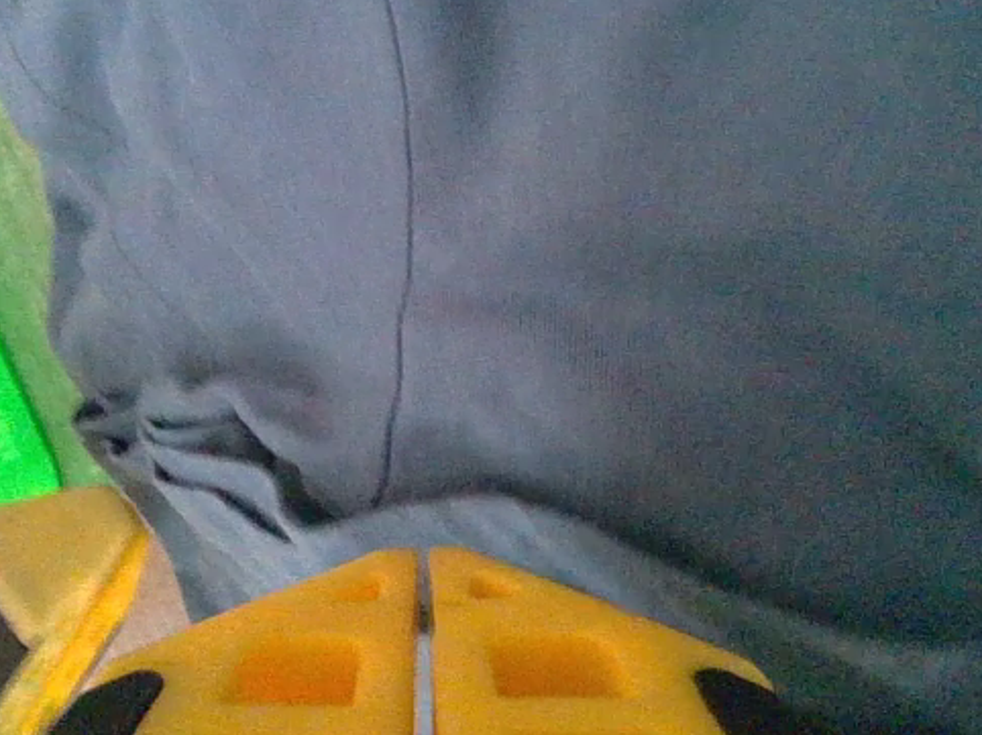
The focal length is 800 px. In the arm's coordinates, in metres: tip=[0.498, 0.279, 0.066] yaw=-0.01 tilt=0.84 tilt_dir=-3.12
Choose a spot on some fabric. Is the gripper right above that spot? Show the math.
Fabric: pixel (557, 190)
Where the gripper would land: (583, 472)
Gap right in the image ≈ -0.013 m
Gap up in the image ≈ 0.037 m
Image right, in the arm's axes = (cos(yaw), sin(yaw)) = (cos(-0.01), sin(-0.01)) = (1.000, -0.010)
Image up, in the arm's axes = (-sin(yaw), cos(yaw)) = (0.010, 1.000)
Move = gap right * image right + gap up * image up = -0.013 * (1.000, -0.010) + 0.037 * (0.010, 1.000) = (-0.013, 0.037) m
New position = tip + move = (0.498, 0.279) + (-0.013, 0.037) = (0.485, 0.316) m
Length of the move = sqrt((-0.013)^2 + 0.037^2) = 0.039 m
Lined up (within 0.02 m)? 0.039 >= 0.02, so no
